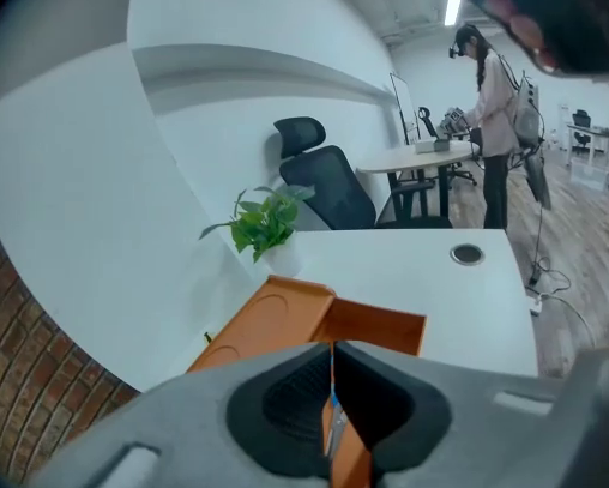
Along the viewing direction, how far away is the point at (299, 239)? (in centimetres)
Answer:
about 60.9 cm
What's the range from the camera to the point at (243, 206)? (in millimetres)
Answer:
about 438 mm
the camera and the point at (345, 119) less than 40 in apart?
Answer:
nope
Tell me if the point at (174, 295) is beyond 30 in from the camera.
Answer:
nope
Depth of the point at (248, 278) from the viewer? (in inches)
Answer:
about 20.2 in
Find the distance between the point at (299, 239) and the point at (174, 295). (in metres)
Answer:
about 0.392 m
